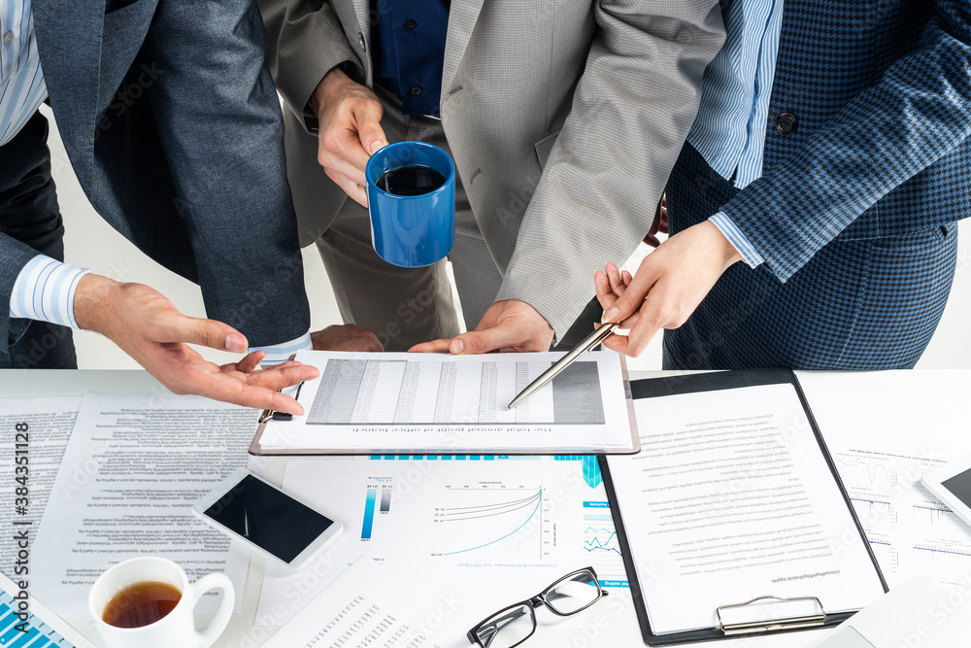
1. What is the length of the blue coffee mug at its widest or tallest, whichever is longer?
~10.8 centimeters
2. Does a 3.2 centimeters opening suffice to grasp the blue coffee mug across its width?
no
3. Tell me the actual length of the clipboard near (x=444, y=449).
~31.6 centimeters
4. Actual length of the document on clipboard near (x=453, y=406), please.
~31.2 centimeters
